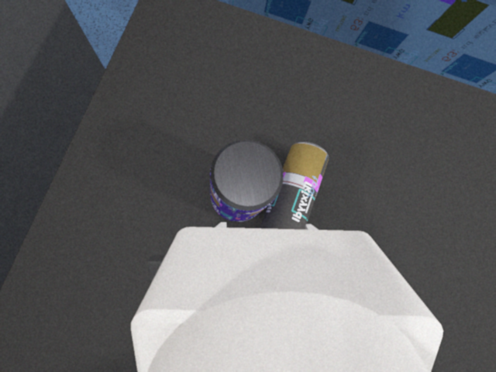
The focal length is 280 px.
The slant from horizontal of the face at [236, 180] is 0 deg.
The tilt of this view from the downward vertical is 15 deg.
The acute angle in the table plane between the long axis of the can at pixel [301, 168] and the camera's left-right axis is 68 deg.
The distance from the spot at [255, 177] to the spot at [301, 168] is 0.094 m.
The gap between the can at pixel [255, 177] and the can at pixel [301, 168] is 0.004 m.
